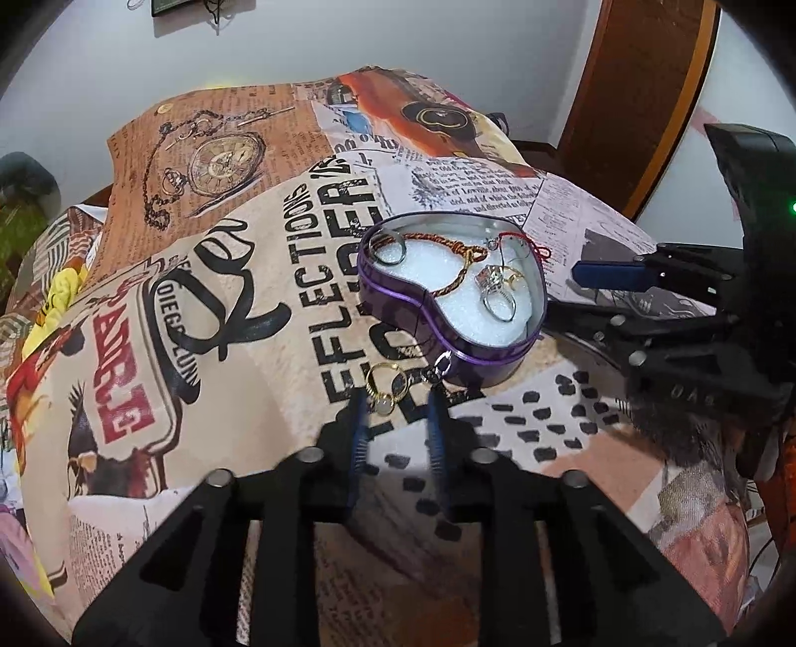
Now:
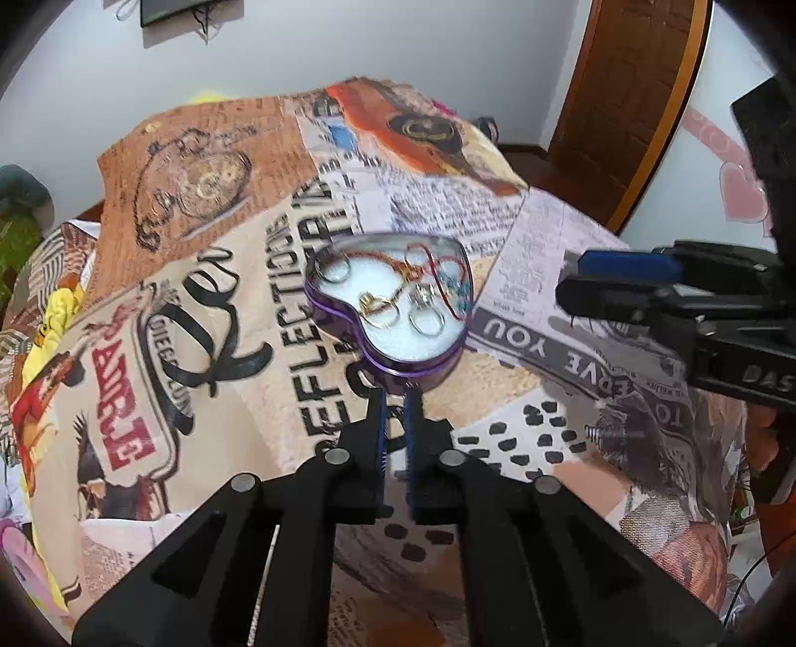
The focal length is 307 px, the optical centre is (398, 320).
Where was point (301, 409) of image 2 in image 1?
[322, 373]
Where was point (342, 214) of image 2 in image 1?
[363, 183]
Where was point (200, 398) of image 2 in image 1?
[208, 363]
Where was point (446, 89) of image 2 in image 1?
[456, 84]
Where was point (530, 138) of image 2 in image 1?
[539, 136]
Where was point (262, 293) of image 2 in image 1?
[279, 256]
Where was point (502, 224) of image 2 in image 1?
[523, 201]
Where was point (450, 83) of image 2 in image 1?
[461, 78]
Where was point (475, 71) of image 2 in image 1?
[486, 67]
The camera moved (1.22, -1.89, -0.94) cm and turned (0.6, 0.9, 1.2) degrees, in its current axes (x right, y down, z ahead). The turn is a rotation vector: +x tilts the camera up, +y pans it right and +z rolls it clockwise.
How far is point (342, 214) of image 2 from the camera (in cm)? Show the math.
Same point in image 1: (363, 183)
Lens distortion: too large to triangulate
Estimated depth ≈ 23.5 cm
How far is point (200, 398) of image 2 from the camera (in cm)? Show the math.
Same point in image 1: (208, 363)
Lens distortion: too large to triangulate
Estimated depth ≈ 14.8 cm
